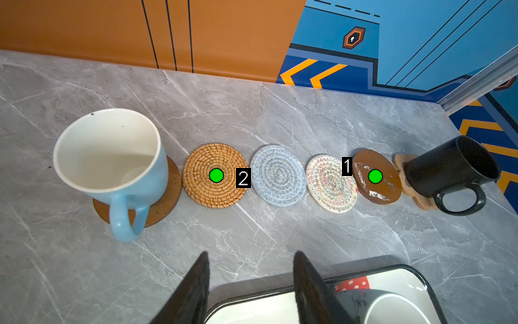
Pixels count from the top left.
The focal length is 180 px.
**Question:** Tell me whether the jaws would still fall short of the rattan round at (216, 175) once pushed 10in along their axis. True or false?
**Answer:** false

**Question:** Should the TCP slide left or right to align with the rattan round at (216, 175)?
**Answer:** left

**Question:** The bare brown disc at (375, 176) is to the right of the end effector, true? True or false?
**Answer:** true

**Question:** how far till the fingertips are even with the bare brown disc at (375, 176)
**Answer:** 9.6in

